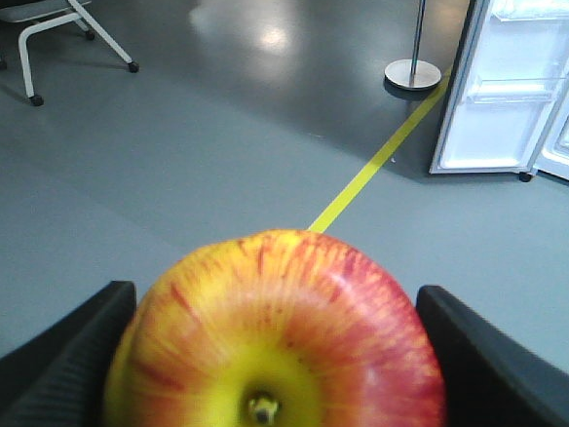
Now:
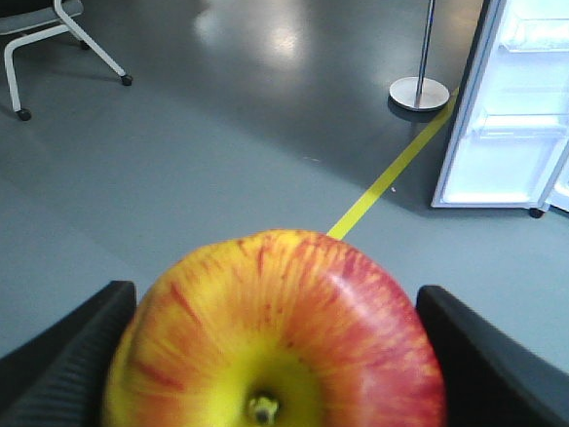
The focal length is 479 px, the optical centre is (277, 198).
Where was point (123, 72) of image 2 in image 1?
[130, 59]
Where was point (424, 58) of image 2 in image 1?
[417, 38]
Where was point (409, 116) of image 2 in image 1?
[404, 95]
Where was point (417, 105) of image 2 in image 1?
[411, 85]
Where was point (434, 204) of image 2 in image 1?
[432, 170]
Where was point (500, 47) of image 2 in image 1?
[491, 17]
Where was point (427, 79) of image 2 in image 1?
[420, 61]
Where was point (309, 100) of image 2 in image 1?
[308, 83]
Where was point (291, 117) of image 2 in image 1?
[293, 98]
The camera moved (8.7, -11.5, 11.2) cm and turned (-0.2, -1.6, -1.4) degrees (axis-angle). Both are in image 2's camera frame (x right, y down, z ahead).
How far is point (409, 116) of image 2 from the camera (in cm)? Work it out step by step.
In image 1: (404, 95)
Lens distortion: small
With the camera's turn undone = (404, 95) rotated by (0.2, 1.6, 1.4) degrees = (421, 96)
Disparity in y = 96 - 116 = -20 px
Pixels from centre = 96 - 198 = -102 px
Depth = (focal length * move down - pixels from centre * move ahead) / disparity = (479 * (-11.5) - (-102) * 11.2) / (-20) = (-5508.5 - (-1142.4)) / (-20) = -4366.1 / (-20) = 218.3 cm
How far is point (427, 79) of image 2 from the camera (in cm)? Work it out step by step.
In image 1: (420, 61)
Lens distortion: small
With the camera's turn undone = (420, 61) rotated by (0.2, 1.6, 1.4) degrees = (438, 62)
Disparity in y = 62 - 79 = -17 px
Pixels from centre = 62 - 198 = -136 px
Depth = (focal length * move down - pixels from centre * move ahead) / disparity = (479 * (-11.5) - (-136) * 11.2) / (-17) = (-5508.5 - (-1523.2)) / (-17) = -3985.3 / (-17) = 234.4 cm
